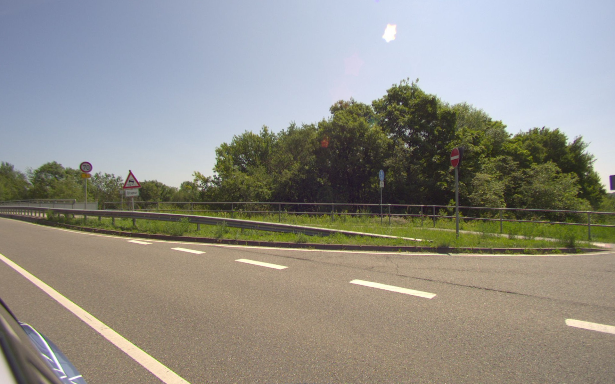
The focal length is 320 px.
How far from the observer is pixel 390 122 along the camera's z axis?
2796 centimetres

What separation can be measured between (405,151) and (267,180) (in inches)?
538

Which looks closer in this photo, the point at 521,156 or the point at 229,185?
the point at 229,185

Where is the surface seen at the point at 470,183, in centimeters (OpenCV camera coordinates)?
(1324, -55, 2529)

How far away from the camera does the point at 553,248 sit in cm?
883

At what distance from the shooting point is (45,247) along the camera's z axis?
9.91 meters

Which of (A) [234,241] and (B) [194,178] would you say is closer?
(A) [234,241]

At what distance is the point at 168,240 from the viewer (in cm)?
1145

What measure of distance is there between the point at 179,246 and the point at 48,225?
47.6 ft

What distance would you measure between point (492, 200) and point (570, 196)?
10.6m

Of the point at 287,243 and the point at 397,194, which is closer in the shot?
the point at 287,243

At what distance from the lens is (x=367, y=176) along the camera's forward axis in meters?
26.3

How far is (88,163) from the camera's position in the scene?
1730cm

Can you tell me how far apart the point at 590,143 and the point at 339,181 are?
3012cm

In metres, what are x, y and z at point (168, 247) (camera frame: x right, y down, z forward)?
(-4.06, 1.66, 9.63)

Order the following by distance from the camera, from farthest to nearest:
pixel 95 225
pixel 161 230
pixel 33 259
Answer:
pixel 95 225 → pixel 161 230 → pixel 33 259

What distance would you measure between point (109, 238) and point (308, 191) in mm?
15734

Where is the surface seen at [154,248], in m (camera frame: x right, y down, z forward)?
(-4.40, 1.66, 9.50)

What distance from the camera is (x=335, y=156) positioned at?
27.0 meters

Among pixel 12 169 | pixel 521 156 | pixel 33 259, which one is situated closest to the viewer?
pixel 33 259

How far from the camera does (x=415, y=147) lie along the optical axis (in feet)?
86.7

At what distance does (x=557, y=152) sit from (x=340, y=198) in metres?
29.9

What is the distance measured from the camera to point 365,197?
1089 inches
